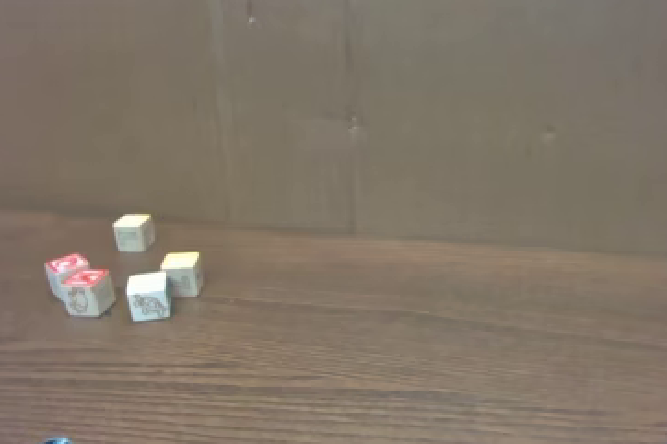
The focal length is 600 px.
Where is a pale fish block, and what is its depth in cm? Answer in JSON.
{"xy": [89, 288], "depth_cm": 49.5}
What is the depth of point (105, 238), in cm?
66.5
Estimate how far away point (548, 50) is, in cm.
53.3
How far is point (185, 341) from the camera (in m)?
0.469
